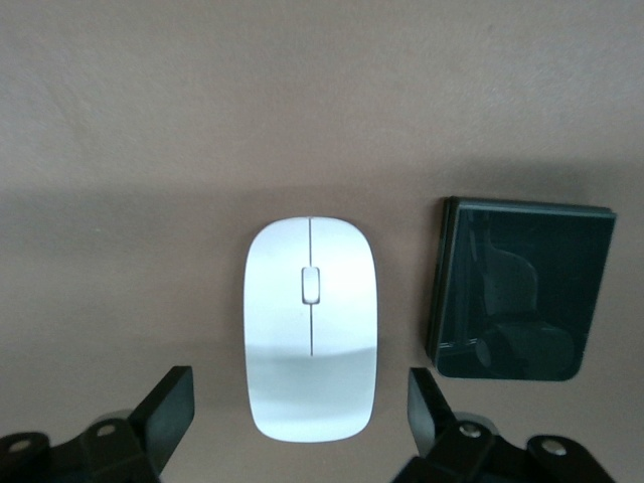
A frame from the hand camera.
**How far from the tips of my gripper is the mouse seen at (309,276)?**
The separation between the fingertips and the mouse measures 5.0 cm.

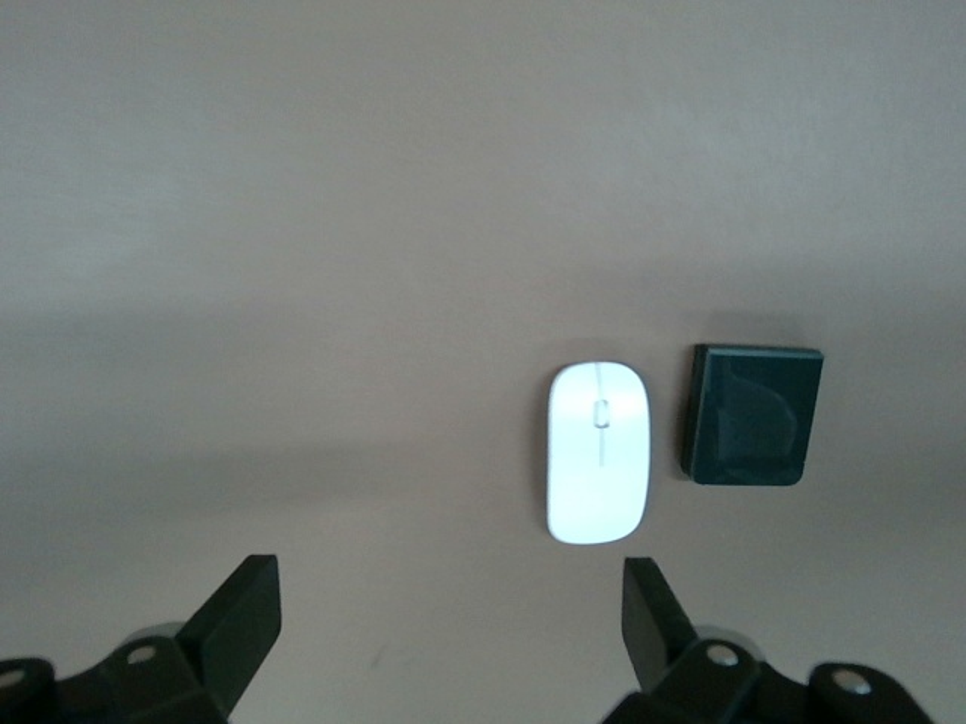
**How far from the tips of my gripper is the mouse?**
The separation between the fingertips and the mouse measures 18.2 cm.

